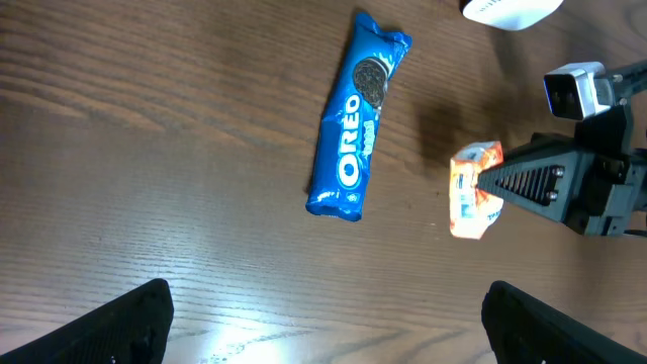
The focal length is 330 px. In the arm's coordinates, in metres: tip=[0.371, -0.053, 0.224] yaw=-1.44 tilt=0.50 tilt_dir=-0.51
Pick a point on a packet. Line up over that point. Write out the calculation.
Packet: at (358, 114)
Spot straight below the gripper: (250, 203)
Gap right in the picture ≈ 0.097 m
Gap up in the picture ≈ 0.085 m
Picture right, in the arm's axes = (cos(yaw), sin(yaw)) = (cos(-1.44), sin(-1.44)) = (0.130, -0.991)
Picture up, in the arm's axes = (-sin(yaw), cos(yaw)) = (0.991, 0.130)
Move = gap right × picture right + gap up × picture up = 0.097 × (0.130, -0.991) + 0.085 × (0.991, 0.130) = (0.097, -0.085) m
Target = tip + move = (0.371, -0.053) + (0.097, -0.085) = (0.468, -0.138) m
Length of the move = √(0.097² + (-0.085)²) = 0.129 m
Lined up before the move (within 0.02 m)? 0.129 ≥ 0.02, so no
